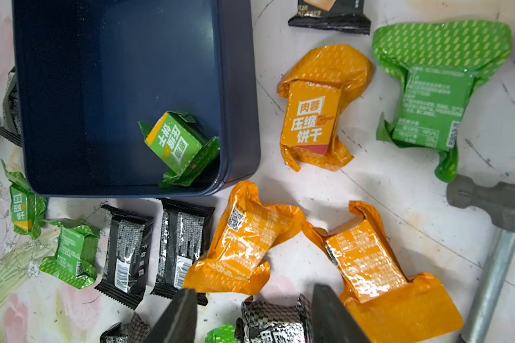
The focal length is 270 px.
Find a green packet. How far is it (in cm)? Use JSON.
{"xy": [441, 59], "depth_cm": 15.9}
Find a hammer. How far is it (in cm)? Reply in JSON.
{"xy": [511, 203], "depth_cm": 14.2}
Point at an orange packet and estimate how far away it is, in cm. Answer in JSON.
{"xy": [253, 227], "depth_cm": 18.3}
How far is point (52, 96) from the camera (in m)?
0.246
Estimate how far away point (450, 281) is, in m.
0.166
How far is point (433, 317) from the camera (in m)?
0.155
